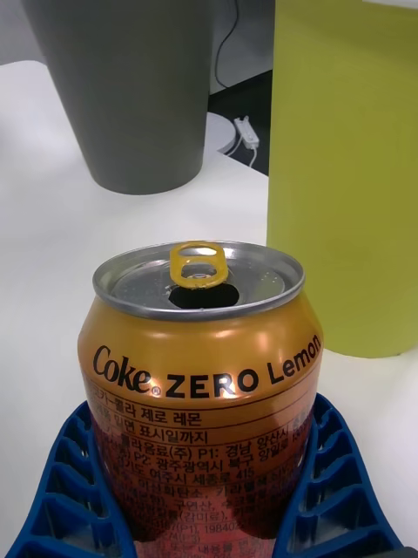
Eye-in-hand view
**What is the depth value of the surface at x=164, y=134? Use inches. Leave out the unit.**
15.1

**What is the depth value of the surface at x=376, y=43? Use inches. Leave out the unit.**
4.9

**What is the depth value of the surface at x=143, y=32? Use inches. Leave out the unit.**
11.6

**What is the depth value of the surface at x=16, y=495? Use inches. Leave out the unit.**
8.4

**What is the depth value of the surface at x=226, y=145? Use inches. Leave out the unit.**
80.3

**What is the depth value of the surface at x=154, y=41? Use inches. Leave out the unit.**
11.9

